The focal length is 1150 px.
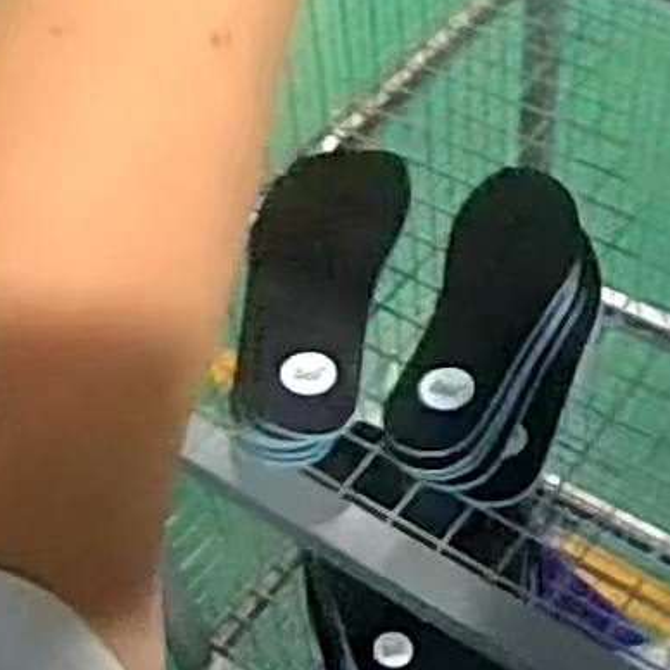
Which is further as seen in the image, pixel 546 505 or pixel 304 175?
pixel 304 175

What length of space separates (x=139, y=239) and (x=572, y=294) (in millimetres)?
475

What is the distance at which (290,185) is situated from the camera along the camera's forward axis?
69.1cm

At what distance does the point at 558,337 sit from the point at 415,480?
0.376 ft

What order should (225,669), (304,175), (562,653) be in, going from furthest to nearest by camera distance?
(225,669), (304,175), (562,653)

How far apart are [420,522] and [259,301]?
167mm

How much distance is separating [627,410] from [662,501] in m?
0.06

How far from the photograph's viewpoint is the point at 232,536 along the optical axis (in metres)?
0.95

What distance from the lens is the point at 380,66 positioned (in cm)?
80.0

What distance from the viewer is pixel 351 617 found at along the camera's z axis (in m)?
0.85

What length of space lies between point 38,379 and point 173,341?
0.086ft

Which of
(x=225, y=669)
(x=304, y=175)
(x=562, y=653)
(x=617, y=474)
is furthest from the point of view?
(x=225, y=669)

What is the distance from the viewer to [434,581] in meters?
0.55

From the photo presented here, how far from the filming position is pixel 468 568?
556 mm

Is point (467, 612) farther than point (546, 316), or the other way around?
point (546, 316)

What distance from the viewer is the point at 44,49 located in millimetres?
182

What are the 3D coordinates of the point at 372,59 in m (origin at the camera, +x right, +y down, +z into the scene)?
(0.025, -0.186, 0.789)

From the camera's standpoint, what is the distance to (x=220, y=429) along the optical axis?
61.0 centimetres

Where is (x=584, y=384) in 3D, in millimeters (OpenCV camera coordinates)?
(136, 27, 621)

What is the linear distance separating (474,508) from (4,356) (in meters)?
0.41

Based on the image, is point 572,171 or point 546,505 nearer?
point 546,505

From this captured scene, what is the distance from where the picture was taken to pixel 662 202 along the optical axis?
0.71 meters

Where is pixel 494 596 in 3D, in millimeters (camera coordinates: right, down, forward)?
(77, 125, 545)
